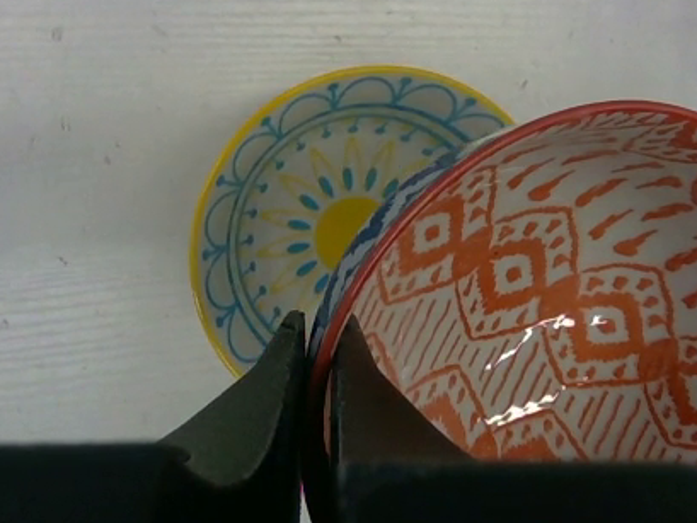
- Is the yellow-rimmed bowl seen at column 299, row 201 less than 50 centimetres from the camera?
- yep
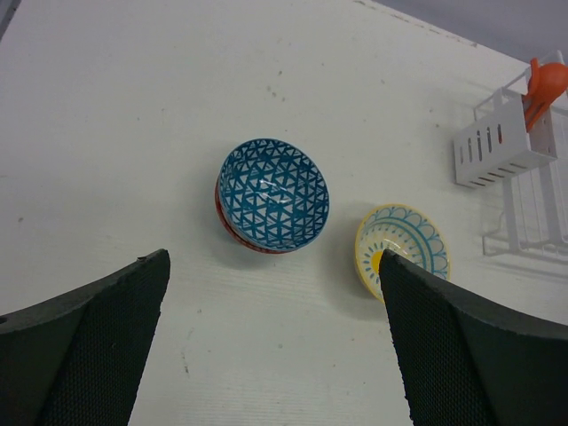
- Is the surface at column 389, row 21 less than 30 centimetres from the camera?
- nope
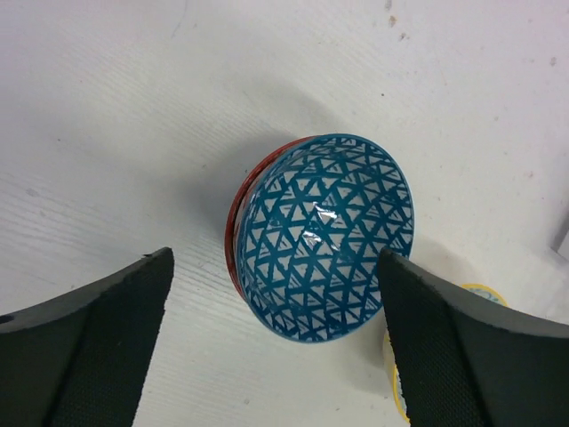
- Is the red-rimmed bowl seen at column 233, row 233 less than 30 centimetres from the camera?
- yep
